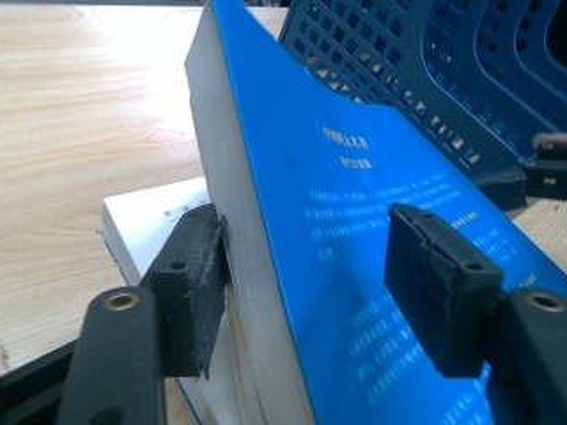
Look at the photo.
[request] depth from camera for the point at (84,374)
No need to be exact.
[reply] roughly 0.05 m
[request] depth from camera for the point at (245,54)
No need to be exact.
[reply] roughly 0.11 m
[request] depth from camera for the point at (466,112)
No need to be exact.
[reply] roughly 0.28 m
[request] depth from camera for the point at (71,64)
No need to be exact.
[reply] roughly 0.30 m
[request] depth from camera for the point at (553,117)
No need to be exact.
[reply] roughly 0.38 m
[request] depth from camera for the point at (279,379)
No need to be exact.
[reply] roughly 0.08 m
